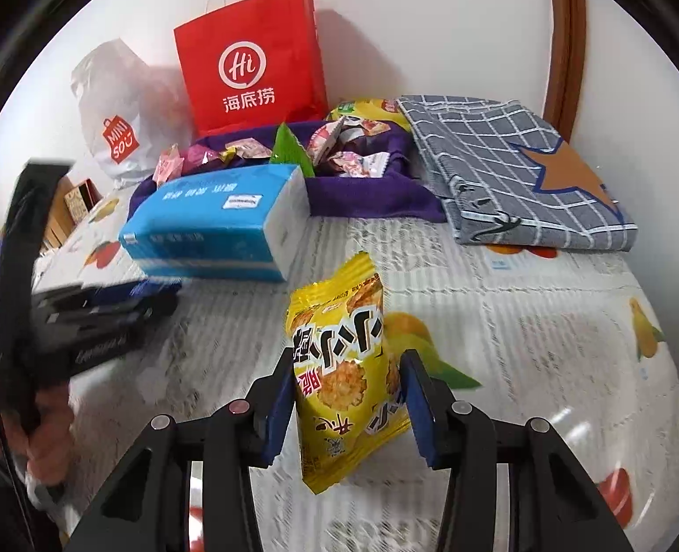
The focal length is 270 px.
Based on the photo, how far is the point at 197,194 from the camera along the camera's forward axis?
184mm

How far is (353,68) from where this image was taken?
391mm

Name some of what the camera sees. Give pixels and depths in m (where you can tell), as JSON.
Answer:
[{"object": "folded checked cloth", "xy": [513, 171], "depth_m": 0.253}, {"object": "red restaurant paper bag", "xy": [253, 70], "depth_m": 0.311}, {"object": "white shop bag", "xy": [116, 118]}, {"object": "fruit-printed cloth", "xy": [544, 295], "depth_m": 0.162}]

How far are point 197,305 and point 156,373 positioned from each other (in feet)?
0.202

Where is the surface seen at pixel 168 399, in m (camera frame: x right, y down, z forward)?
(-0.107, 0.075, 0.131)

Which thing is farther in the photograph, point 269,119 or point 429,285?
point 269,119

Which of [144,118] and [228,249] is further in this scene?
[144,118]

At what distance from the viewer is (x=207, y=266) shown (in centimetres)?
18.9

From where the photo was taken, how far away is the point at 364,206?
9.12 inches

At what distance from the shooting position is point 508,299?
0.539ft

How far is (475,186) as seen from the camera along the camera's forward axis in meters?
0.198

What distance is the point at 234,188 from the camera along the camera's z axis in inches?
7.09

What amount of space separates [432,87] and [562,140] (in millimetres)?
255

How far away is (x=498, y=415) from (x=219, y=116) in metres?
0.522

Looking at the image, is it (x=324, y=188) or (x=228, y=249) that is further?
(x=324, y=188)

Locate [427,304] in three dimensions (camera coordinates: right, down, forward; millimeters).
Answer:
(57, 18, 170)

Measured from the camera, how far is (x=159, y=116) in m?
0.343

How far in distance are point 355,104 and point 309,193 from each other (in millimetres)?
266
